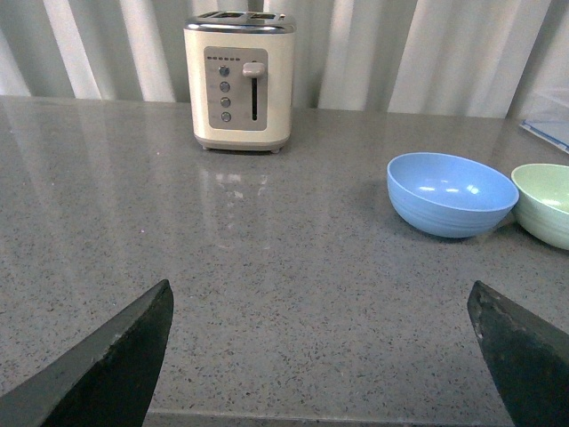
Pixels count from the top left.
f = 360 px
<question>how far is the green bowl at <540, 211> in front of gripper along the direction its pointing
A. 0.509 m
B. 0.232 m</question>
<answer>B</answer>
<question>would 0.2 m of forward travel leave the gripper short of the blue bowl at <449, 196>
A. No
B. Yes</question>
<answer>B</answer>
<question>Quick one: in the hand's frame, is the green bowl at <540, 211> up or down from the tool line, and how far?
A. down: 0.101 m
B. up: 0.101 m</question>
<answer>A</answer>
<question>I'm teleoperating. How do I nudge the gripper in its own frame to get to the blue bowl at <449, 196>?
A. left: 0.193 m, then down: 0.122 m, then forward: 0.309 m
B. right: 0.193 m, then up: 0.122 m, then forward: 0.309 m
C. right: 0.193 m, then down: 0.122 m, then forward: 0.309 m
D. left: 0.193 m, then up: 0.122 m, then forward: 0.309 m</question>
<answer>C</answer>
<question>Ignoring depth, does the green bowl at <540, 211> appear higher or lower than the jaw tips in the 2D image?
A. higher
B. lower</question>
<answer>A</answer>
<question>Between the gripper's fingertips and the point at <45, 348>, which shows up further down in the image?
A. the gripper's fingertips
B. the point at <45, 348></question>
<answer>B</answer>
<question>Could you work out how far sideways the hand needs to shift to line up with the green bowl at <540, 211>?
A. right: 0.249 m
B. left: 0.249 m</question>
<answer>A</answer>
